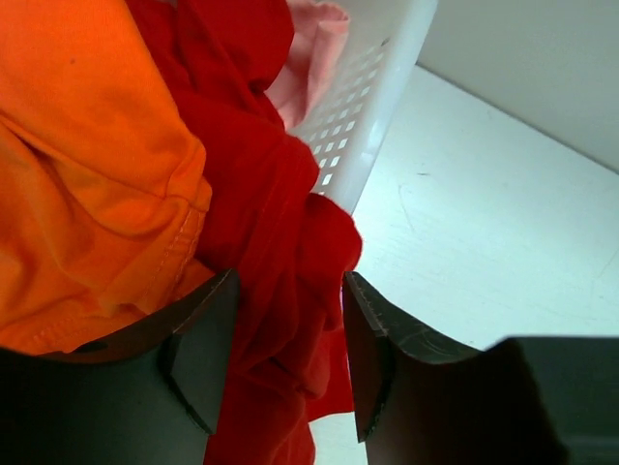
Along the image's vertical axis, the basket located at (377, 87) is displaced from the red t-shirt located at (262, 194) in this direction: up.
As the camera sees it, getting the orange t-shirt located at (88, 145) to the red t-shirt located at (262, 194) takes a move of 6 centimeters right, 2 centimeters down and 3 centimeters forward.
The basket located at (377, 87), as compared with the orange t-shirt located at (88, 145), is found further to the right in the image.
